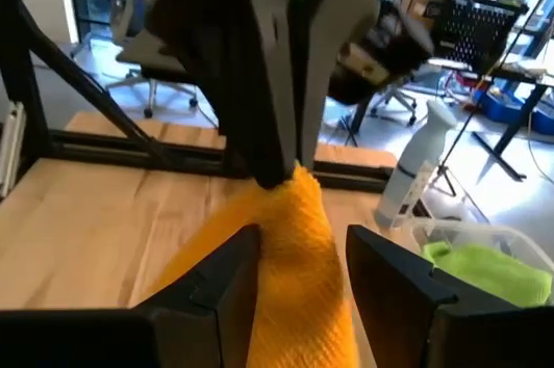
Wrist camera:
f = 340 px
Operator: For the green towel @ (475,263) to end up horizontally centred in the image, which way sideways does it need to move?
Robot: Left.
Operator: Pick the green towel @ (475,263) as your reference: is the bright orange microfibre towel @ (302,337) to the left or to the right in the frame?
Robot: Left.
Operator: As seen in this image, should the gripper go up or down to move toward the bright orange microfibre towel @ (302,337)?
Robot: Down.
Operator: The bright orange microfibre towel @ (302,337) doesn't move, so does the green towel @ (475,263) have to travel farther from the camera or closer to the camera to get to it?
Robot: Closer.
